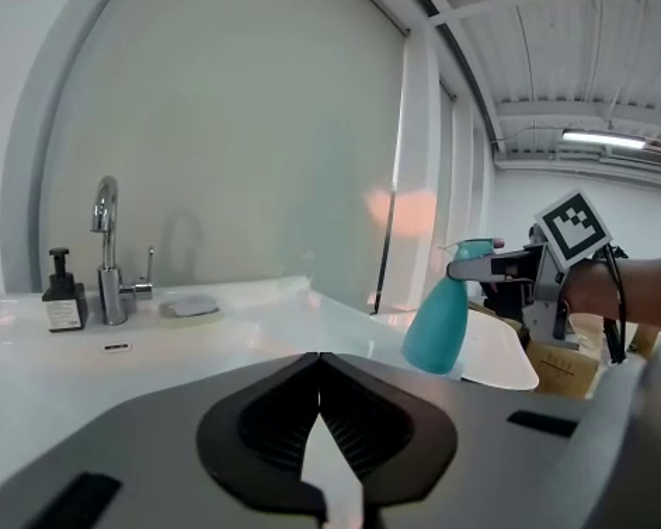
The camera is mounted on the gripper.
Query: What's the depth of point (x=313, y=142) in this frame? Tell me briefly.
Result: Somewhere near 762 mm.
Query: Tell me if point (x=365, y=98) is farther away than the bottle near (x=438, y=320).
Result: Yes.
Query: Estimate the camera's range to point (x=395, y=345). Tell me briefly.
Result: That's 413 mm.
